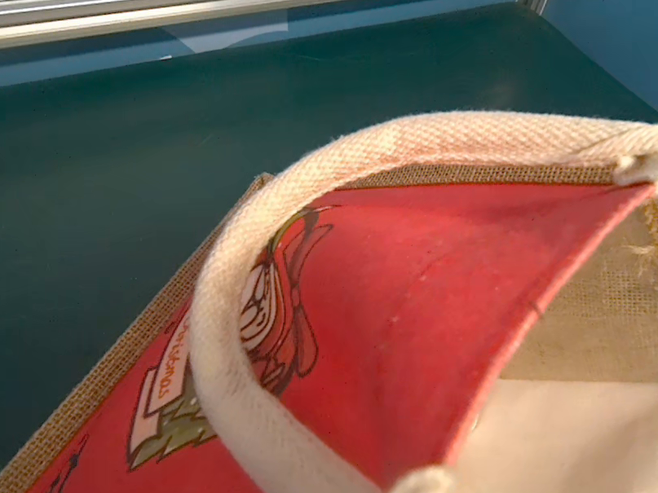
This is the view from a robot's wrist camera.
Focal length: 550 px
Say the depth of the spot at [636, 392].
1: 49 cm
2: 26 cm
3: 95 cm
2
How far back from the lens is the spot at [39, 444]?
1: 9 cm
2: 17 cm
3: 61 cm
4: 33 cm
4
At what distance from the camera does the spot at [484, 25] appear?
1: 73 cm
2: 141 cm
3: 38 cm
1
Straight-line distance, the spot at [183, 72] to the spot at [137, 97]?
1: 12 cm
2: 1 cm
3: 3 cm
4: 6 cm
4
